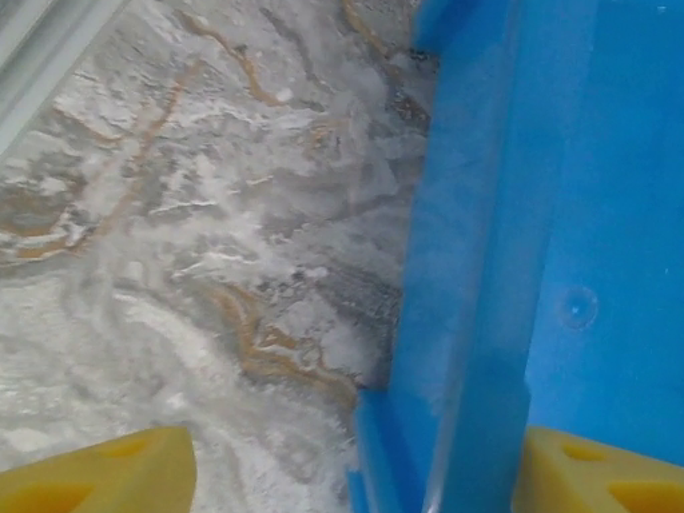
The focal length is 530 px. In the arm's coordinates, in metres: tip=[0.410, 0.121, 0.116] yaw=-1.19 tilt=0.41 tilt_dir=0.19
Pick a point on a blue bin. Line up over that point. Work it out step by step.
Blue bin: at (472, 271)
Spot straight below the gripper: (328, 343)
Error right in the image ≈ 0.017 m
Error up in the image ≈ 0.033 m
Image right, in the arm's axes = (cos(yaw), sin(yaw)) = (cos(-1.19), sin(-1.19)) = (0.372, -0.928)
Image up, in the arm's axes = (-sin(yaw), cos(yaw)) = (0.928, 0.372)
Move = error right × image right + error up × image up = 0.017 × (0.372, -0.928) + 0.033 × (0.928, 0.372) = (0.037, -0.004) m
Goal = tip + move = (0.410, 0.121) + (0.037, -0.004) = (0.447, 0.117) m
Length of the move = √(0.037² + (-0.004)²) = 0.037 m
Already lined up (within 0.02 m)? 0.037 ≥ 0.02, so no
